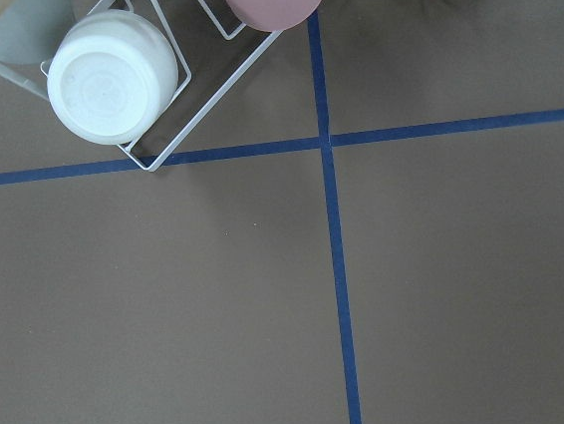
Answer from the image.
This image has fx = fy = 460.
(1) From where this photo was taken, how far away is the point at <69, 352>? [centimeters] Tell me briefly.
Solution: 41.4 centimetres from the camera.
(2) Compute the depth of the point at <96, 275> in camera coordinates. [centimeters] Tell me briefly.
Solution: Maybe 41.4 centimetres.
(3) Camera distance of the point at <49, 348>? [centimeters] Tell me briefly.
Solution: It's about 41.5 centimetres away.
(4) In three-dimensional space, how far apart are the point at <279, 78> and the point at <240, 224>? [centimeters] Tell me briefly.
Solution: Straight line: 13.3 centimetres.
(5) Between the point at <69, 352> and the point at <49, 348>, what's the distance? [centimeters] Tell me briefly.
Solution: Close to 1.9 centimetres.
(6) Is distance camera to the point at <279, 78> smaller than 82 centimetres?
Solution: yes
